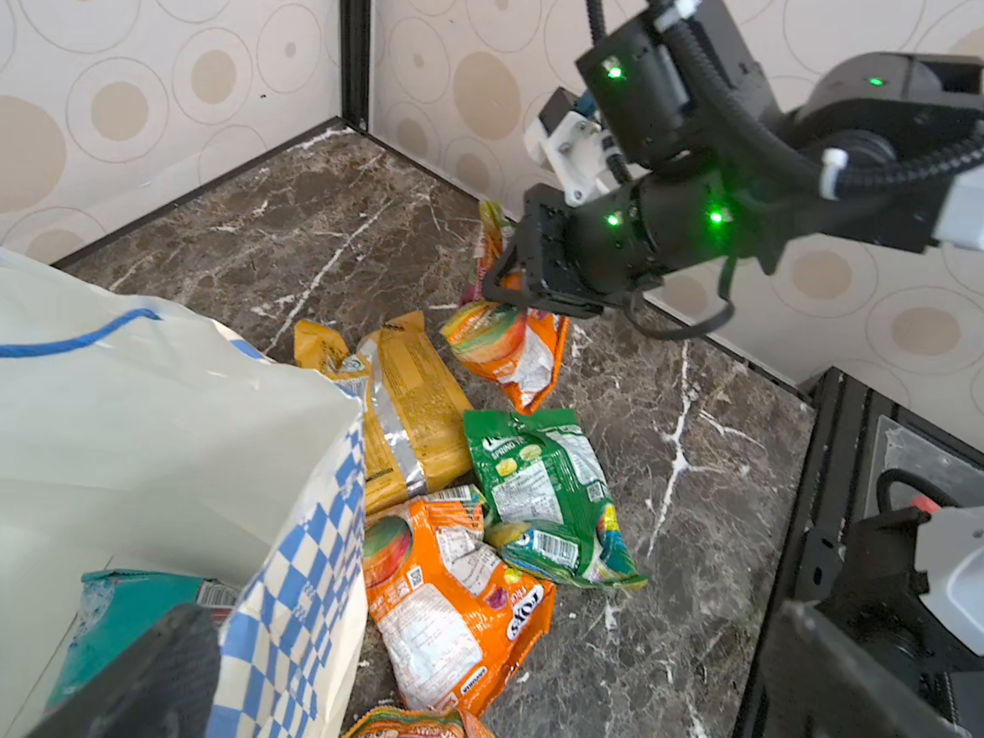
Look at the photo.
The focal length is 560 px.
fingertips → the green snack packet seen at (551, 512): 38.3cm
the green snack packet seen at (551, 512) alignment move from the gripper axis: right by 4.9cm, then down by 25.6cm
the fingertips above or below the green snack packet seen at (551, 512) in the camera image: below
